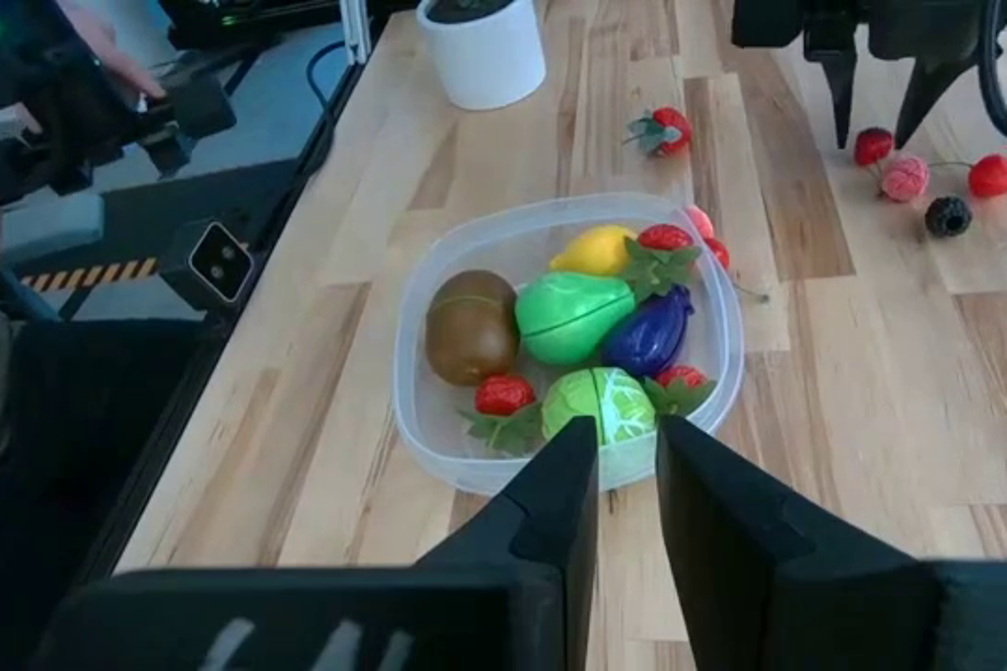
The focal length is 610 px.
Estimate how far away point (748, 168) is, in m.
0.419
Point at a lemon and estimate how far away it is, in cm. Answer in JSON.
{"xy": [595, 252], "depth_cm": 31.1}
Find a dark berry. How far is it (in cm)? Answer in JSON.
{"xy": [948, 215], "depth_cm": 34.0}
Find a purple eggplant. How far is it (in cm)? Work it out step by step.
Pixel: (642, 345)
Endpoints: (634, 313), (674, 360)
Apparent size = sqrt((674 - 634)**2 + (360 - 313)**2) = 62 px
Physical size ~ 2.9 cm
Depth = focal length * physical size / apparent size = 610 * 2.9 / 62 = 28.5 cm
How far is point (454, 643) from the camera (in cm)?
3.7
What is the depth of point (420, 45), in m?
0.620
